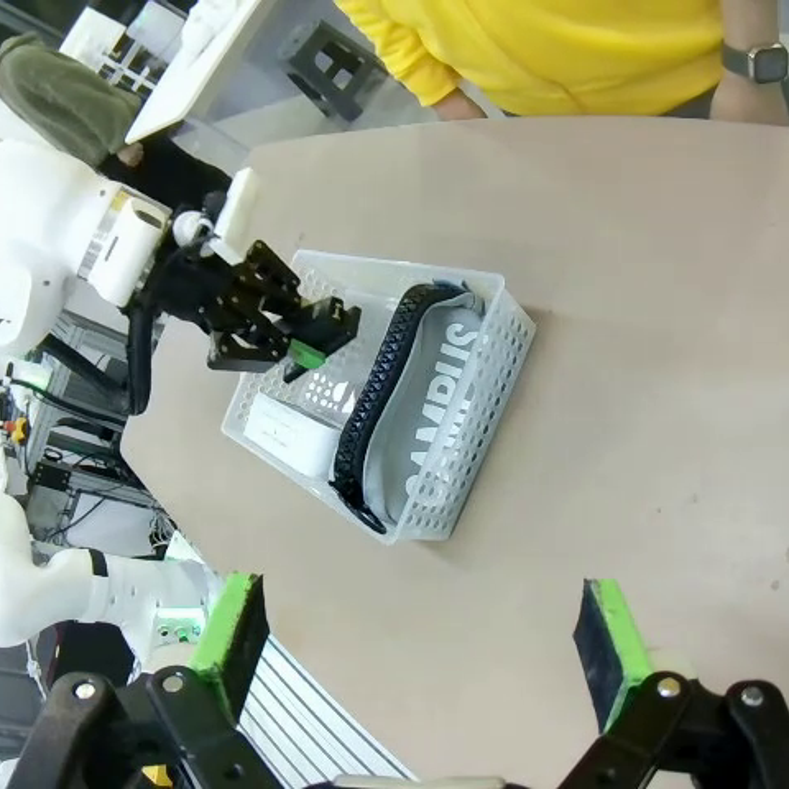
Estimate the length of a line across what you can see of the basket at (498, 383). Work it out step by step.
Physical size ≈ 21.4 cm
Edge pixels: (327, 501), (426, 265)
Size in pixels = √((426 − 327)² + (501 − 265)²) = 256 px
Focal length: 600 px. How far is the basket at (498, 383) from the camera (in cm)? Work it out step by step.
Distance from the camera = focal length × physical size / size in pixels = 600 × 21.4 / 256 = 50.2 cm
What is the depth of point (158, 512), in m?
2.424
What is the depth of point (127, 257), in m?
0.400
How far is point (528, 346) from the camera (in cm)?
47.5
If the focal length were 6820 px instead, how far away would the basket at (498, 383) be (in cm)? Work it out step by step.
Distance from the camera = focal length × physical size / size in pixels = 6820 × 21.4 / 256 = 570.1 cm
